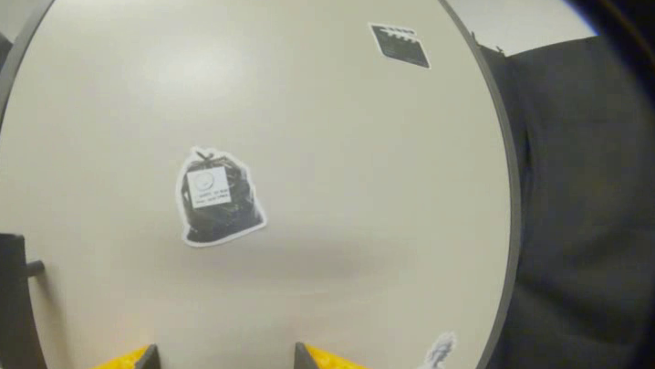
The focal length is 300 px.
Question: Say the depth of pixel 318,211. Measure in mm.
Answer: Looks like 152 mm.

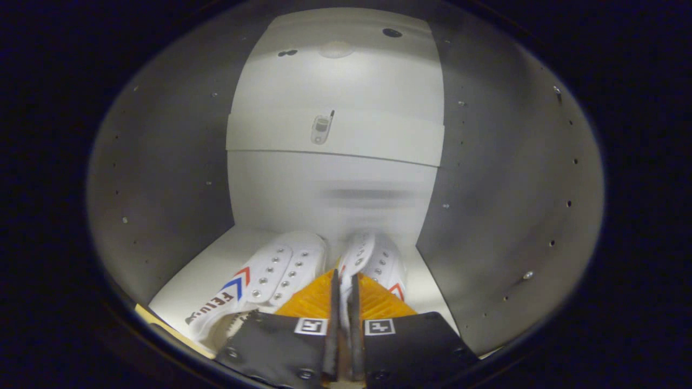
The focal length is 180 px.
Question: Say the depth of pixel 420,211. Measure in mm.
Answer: Looks like 292 mm.

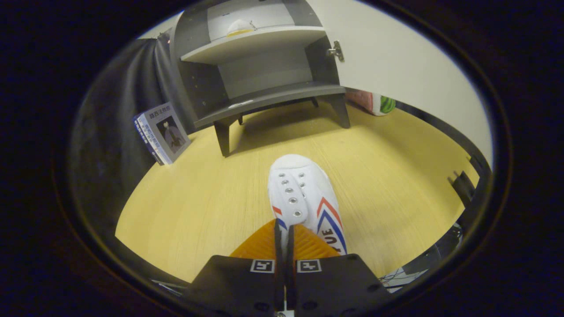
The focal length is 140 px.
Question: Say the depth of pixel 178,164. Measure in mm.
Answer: Looks like 409 mm.

